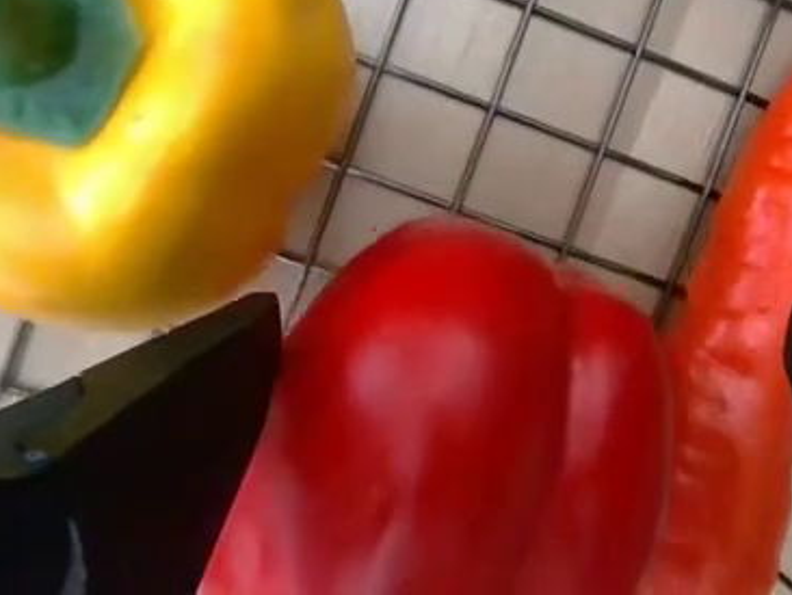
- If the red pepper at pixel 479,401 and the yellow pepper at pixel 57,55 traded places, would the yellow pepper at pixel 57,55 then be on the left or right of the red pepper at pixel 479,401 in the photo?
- Right
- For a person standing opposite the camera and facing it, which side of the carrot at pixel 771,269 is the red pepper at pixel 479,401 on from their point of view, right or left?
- Right
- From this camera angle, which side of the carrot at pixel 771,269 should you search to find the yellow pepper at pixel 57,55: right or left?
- Left
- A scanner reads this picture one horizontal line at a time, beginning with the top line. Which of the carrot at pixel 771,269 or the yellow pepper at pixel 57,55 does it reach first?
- The yellow pepper
